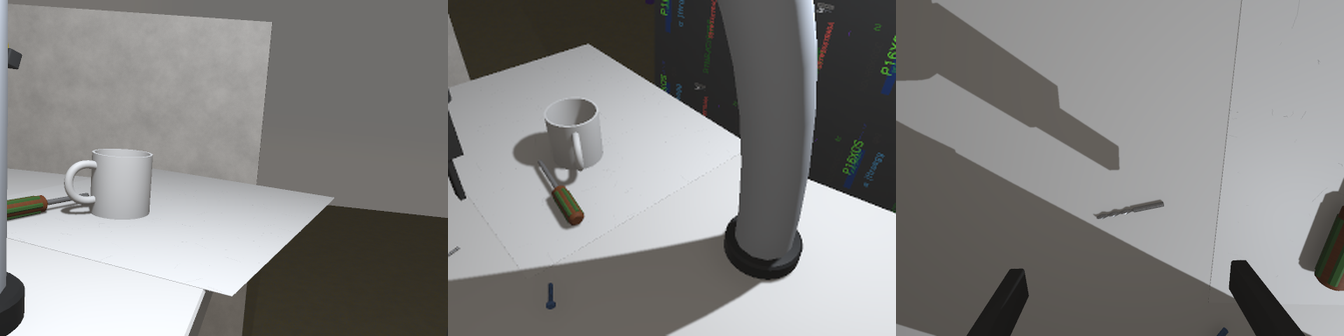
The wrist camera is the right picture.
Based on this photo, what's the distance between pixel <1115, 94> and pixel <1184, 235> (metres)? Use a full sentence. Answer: The vector from pixel <1115, 94> to pixel <1184, 235> has a length of 0.117m.
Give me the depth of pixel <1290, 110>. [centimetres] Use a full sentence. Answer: Measured from the camera, pixel <1290, 110> is 16.1cm away.
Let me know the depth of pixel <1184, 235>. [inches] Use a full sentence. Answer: From where the picture was taken, pixel <1184, 235> is about 7.5in away.
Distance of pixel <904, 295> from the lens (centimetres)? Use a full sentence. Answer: Pixel <904, 295> sits 21.5cm from the camera.
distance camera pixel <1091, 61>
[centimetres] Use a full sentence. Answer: Pixel <1091, 61> lies at roughly 15.7cm from the camera.
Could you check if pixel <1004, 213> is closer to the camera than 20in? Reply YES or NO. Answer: YES.
